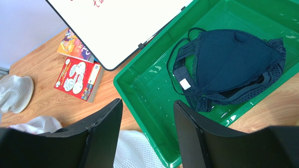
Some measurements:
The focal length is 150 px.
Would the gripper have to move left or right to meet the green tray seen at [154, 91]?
right
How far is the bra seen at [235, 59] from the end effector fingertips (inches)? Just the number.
8.7
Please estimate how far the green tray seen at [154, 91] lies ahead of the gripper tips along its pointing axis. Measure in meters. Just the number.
0.153
